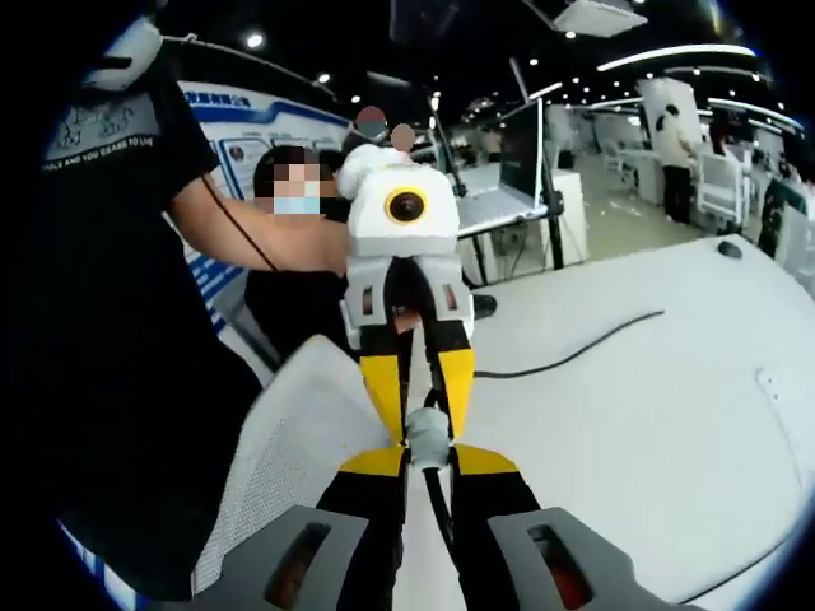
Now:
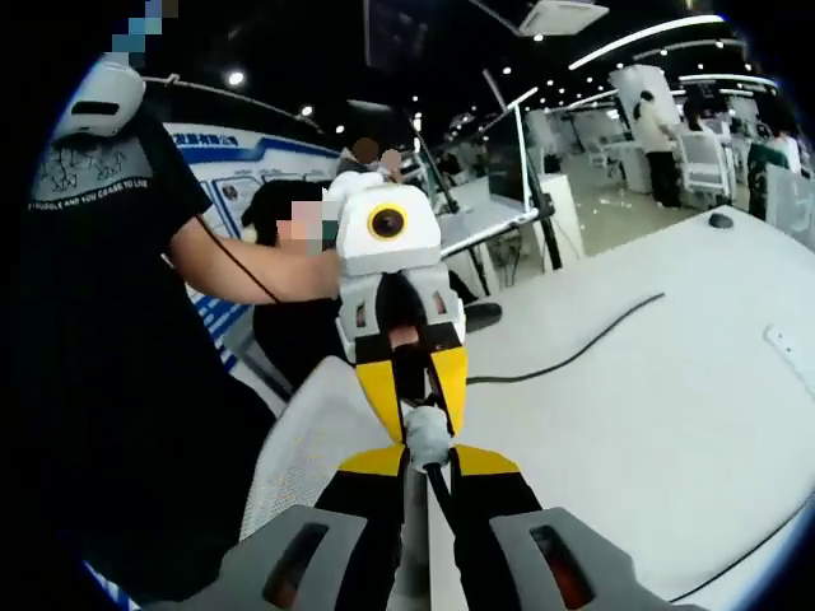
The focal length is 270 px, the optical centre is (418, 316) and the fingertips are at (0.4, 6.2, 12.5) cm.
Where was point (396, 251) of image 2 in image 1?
[411, 236]
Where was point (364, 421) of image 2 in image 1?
[351, 402]
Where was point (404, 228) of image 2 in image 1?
[423, 214]
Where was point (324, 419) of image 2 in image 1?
[310, 395]
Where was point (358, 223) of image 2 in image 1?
[375, 203]
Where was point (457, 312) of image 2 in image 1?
[468, 310]
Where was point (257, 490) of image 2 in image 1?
[240, 463]
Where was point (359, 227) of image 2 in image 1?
[376, 207]
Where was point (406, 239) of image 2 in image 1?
[424, 226]
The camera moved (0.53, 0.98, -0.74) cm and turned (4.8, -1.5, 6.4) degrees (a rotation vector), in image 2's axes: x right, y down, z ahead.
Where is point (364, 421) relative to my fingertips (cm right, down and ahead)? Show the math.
Match in image 1: (351, 402)
Lens distortion: too large to triangulate
Depth by eye: about 33.7 cm
Right of the camera: about -7.2 cm
Down from the camera: about 14.2 cm
Offset = (right, down, depth) - fingertips = (-7.2, 14.2, 33.7) - (0.4, 6.2, 12.5) = (-7.6, 8.0, 21.2) cm
If I closed now, would that point be between the fingertips? no
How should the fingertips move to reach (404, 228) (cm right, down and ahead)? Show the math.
Match in image 1: (423, 214)
Lens distortion: too large to triangulate
Depth by eye: about 16.7 cm
Right of the camera: about -0.9 cm
Down from the camera: about -5.6 cm
Offset = (right, down, depth) - fingertips = (-0.9, -5.6, 16.7) - (0.4, 6.2, 12.5) = (-1.3, -11.8, 4.2) cm
If I closed now, would that point be between the fingertips? no
